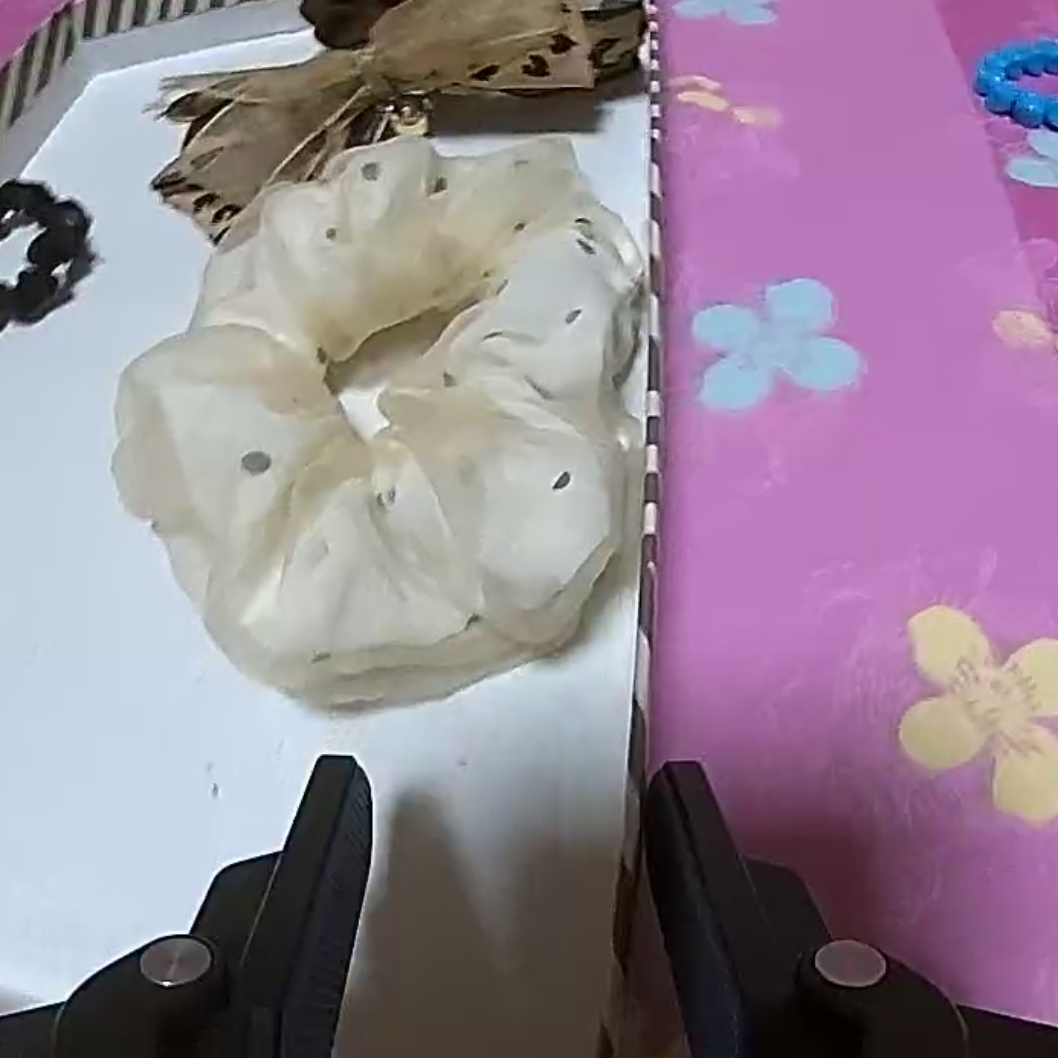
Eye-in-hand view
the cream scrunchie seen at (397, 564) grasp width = 9 centimetres
